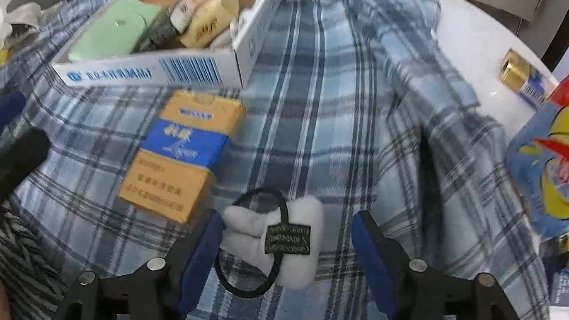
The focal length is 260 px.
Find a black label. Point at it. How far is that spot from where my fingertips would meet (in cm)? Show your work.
Where the fingertips would meet: pixel (286, 219), depth ≈ 12.9 cm
Black label: pixel (284, 237), depth ≈ 11.1 cm
Ahead = object depth − fingertip depth = 11.1 − 12.9 = -1.8 cm
Right of the fingertips ≈ -0.1 cm
Down from the fingertips ≈ 0.4 cm
Total distance = √(ahead² + right² + down²) = √((-1.8)² + (-0.1)² + 0.4²) = 1.8 cm
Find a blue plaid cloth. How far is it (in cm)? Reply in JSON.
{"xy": [362, 116], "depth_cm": 16.2}
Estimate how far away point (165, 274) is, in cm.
7.0
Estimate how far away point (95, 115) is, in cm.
19.5
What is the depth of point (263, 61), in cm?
20.6
